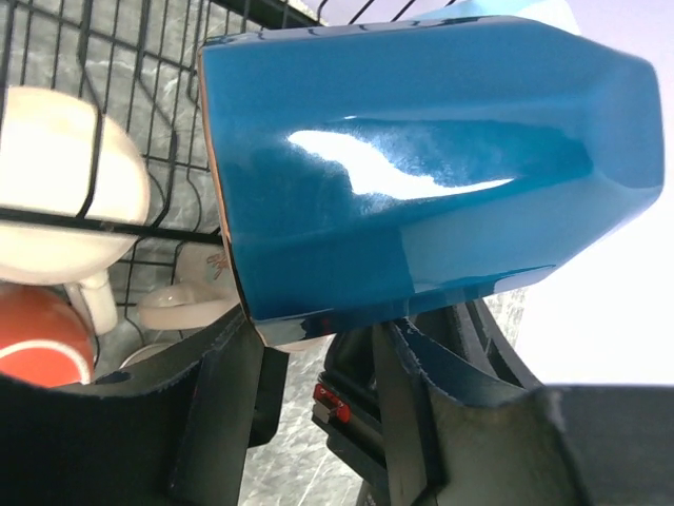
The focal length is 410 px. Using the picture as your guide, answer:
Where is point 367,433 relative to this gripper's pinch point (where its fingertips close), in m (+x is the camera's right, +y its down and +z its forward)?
(0.018, 0.049, 0.005)

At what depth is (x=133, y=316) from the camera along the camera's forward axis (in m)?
0.372

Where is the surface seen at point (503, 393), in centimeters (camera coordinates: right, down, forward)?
(2.8, 2.3, 6.7)

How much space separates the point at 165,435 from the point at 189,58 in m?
0.387

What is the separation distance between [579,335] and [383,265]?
902 mm

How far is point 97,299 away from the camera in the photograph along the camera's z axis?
0.247m

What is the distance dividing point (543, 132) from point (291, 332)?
0.244 ft

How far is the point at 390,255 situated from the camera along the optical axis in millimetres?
91

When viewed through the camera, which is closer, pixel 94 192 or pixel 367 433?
pixel 367 433

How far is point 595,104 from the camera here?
0.298 ft

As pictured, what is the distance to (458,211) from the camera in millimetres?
88

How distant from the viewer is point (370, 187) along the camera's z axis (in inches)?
3.27

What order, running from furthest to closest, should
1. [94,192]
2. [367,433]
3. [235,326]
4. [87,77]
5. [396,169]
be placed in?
[87,77], [94,192], [367,433], [235,326], [396,169]

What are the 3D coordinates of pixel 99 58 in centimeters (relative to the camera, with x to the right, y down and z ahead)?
(-19.2, -16.0, 33.1)

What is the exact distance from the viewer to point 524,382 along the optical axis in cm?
15.6

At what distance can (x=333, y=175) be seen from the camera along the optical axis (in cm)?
8.1

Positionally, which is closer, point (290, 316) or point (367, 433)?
point (290, 316)

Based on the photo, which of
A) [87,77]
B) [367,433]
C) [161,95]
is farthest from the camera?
[161,95]

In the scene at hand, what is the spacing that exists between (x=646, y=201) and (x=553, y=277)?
89.6 centimetres

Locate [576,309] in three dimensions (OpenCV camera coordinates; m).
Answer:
(0.502, 0.112, 0.851)

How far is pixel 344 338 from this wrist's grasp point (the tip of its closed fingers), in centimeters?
3.4

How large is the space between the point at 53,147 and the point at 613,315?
0.925 meters

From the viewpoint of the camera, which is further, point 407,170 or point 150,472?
point 407,170

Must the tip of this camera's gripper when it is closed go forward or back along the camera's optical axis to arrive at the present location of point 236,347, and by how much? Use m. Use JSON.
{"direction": "back", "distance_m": 0.044}

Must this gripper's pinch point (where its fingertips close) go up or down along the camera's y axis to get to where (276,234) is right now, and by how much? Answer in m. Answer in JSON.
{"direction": "up", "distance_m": 0.022}

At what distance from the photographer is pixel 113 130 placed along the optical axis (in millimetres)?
226

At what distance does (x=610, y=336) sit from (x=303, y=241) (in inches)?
35.71
